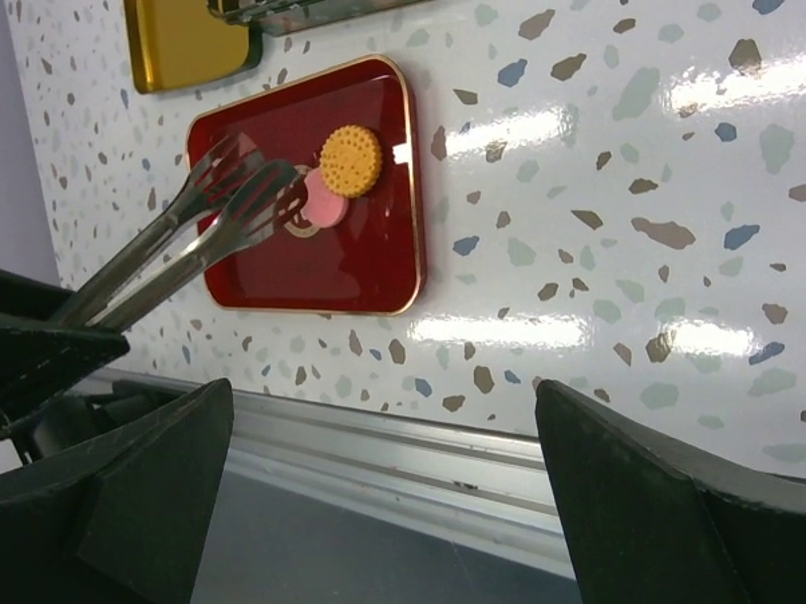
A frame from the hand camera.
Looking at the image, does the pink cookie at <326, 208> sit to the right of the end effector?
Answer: No.
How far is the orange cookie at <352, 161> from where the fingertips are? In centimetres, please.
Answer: 24.8 centimetres.
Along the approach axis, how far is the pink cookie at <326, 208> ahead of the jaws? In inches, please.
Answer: 9.3 inches.
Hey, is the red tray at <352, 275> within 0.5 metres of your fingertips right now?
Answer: Yes.
